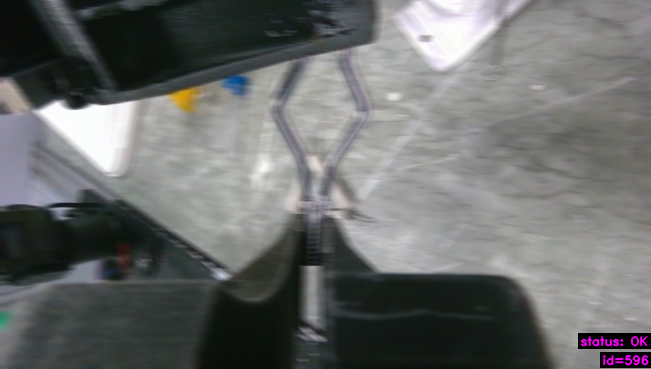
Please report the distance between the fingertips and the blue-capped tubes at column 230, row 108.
9.7 inches

